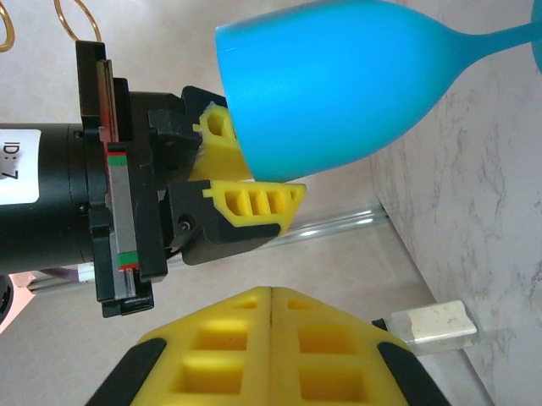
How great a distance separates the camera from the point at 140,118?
11.9 centimetres

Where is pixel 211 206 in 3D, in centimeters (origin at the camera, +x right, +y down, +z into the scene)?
(-2.2, 0.2, 12.5)

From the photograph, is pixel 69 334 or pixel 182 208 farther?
pixel 69 334

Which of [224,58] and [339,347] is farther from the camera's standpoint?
[224,58]

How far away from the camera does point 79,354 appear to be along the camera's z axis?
2.210 ft

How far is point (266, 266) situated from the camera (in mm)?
764

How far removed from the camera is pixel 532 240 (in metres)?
0.229

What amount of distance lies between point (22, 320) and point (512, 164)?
1.031 metres

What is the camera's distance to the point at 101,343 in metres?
0.683

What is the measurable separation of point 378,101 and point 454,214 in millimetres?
273

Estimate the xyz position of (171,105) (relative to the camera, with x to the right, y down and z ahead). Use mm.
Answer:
(-38, -37, 128)

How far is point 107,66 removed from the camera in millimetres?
127

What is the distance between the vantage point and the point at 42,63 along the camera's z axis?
608 mm

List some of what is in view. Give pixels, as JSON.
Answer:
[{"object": "blue wine glass", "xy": [329, 84]}]

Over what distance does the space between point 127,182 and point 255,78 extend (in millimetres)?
60

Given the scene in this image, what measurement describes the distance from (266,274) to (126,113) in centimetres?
64.1

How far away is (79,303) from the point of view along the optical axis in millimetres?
818

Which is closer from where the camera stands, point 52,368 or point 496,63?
point 496,63
